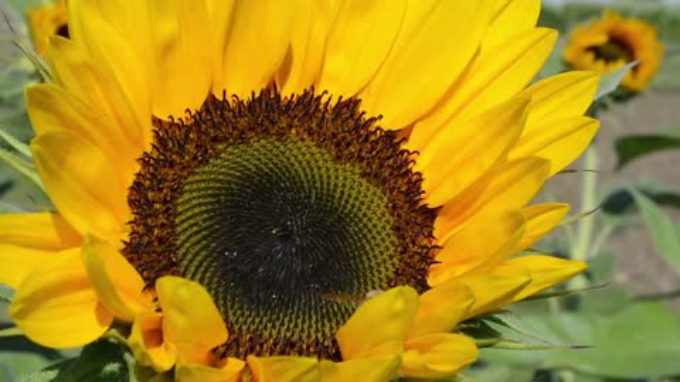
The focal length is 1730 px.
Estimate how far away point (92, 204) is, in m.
1.23
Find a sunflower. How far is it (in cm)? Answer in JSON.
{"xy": [616, 48], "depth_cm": 259.6}
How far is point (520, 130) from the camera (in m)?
1.29
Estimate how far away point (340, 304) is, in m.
1.32
